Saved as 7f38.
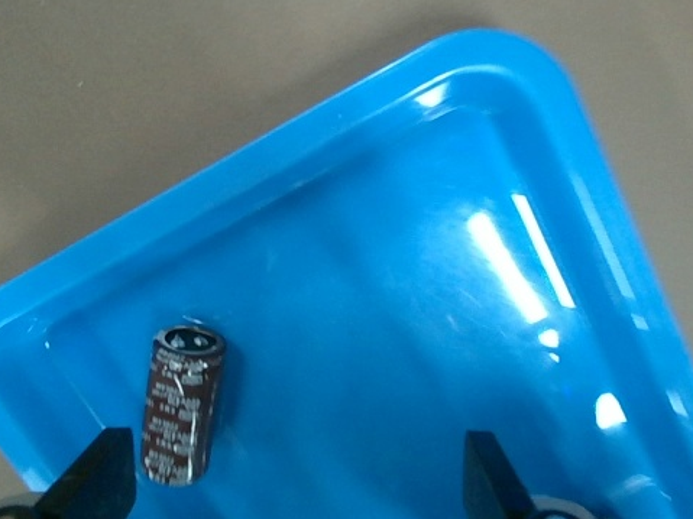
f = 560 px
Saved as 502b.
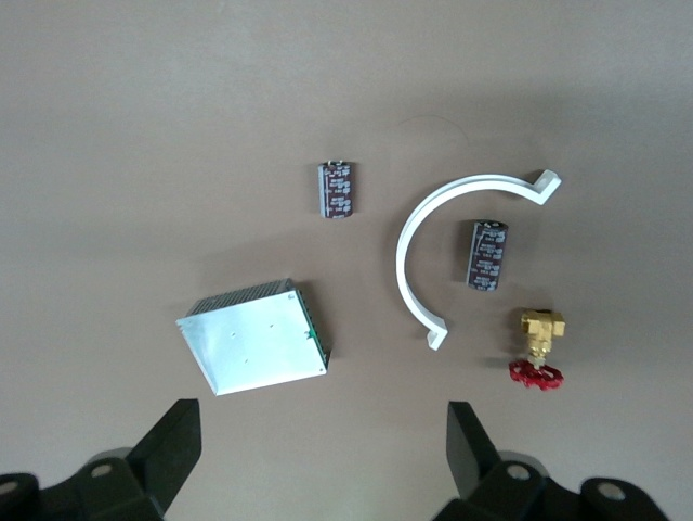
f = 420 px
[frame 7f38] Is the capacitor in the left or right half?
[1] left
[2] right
[1]

